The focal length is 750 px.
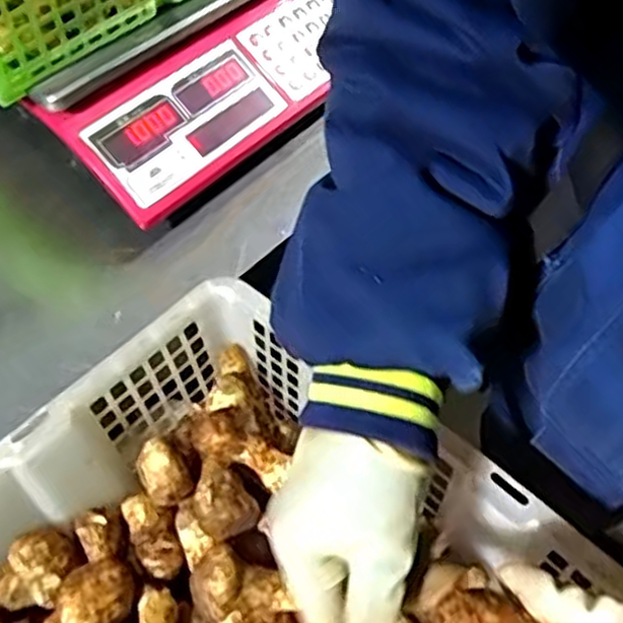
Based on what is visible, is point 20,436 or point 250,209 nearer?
point 20,436

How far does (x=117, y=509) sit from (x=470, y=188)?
0.331m

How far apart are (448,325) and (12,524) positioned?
12.53 inches

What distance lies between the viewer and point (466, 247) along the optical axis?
333 mm

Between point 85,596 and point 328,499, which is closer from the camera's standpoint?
point 328,499

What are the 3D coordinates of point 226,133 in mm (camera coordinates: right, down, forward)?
(-69, -147, 597)

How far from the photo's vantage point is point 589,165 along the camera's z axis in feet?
1.193

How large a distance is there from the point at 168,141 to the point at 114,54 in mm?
78

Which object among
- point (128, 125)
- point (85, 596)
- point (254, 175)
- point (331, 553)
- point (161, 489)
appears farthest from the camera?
point (254, 175)

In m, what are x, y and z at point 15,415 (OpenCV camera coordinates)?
(-0.195, 0.066, 0.514)

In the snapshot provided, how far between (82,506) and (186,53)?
35.0cm

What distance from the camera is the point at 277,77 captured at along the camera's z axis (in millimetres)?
624

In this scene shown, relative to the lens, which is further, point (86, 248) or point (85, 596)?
point (86, 248)

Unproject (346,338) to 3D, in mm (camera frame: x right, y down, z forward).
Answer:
(16, 10, 331)

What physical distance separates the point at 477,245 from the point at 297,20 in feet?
1.279

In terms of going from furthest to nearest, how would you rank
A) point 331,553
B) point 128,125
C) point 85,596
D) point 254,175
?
point 254,175 → point 128,125 → point 85,596 → point 331,553

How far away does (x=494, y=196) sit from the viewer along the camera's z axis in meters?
0.351

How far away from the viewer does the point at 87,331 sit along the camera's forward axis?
54.9 cm

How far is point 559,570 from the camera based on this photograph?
1.426ft

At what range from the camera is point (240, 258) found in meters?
0.588

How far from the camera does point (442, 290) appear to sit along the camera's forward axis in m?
0.326

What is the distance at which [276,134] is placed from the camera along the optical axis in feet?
2.028

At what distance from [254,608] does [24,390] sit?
0.688 feet
